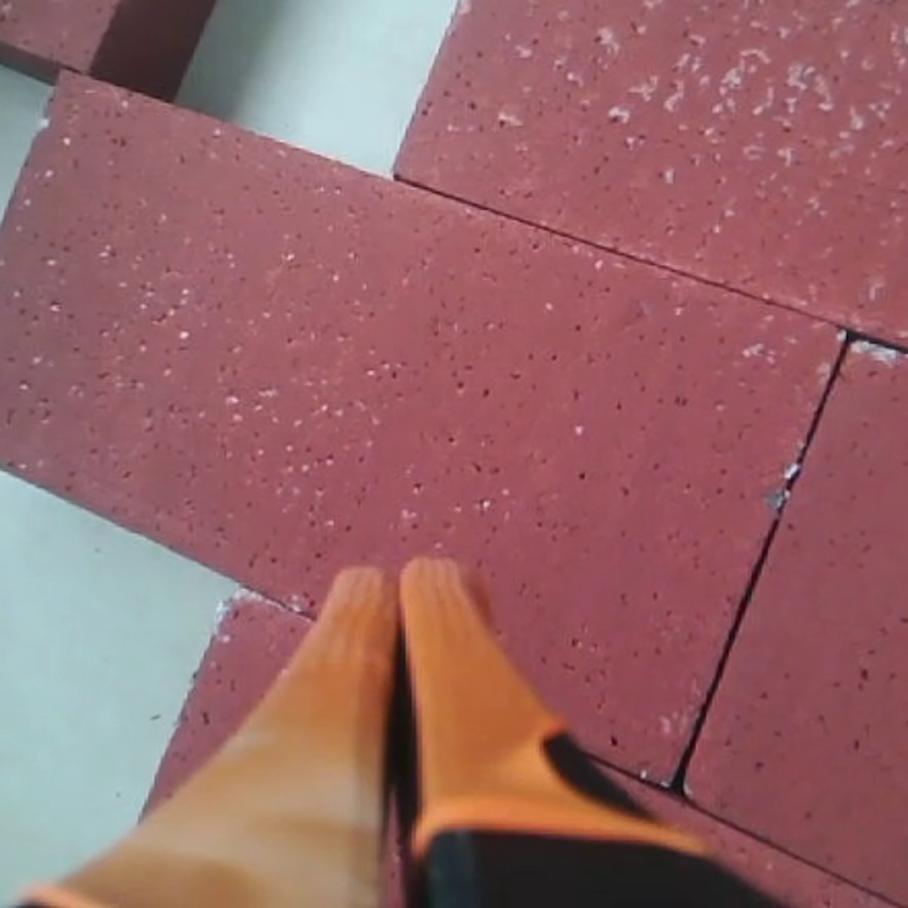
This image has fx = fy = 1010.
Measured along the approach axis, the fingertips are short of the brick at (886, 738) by 8.9 centimeters.
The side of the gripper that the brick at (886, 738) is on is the right.
